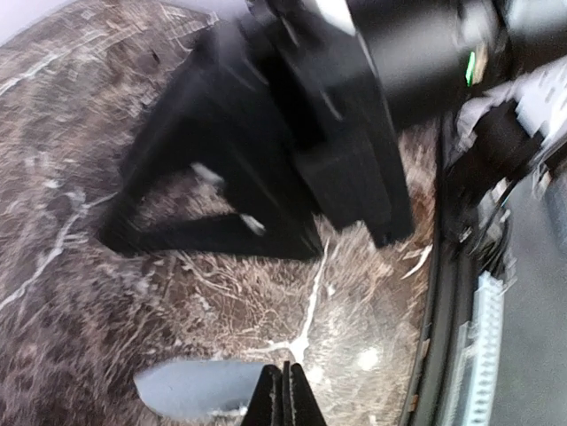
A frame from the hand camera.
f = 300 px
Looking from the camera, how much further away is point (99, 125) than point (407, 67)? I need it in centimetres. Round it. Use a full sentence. Point (99, 125) is farther from the camera than point (407, 67) by 21 cm.
